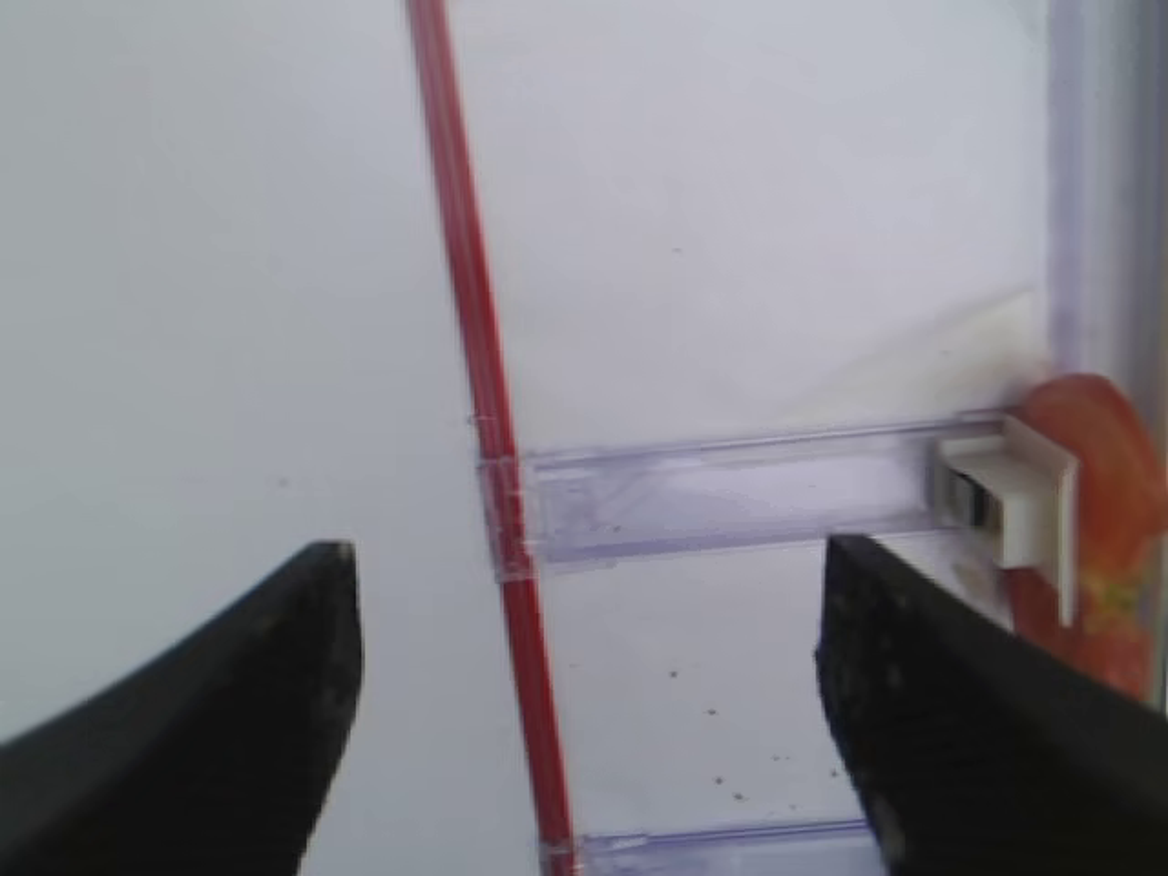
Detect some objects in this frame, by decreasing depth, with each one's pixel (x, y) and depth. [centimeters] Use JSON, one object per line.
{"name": "clear plastic container", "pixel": [749, 260], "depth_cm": 25.0}
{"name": "red fruit", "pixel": [1123, 488], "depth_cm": 20.6}

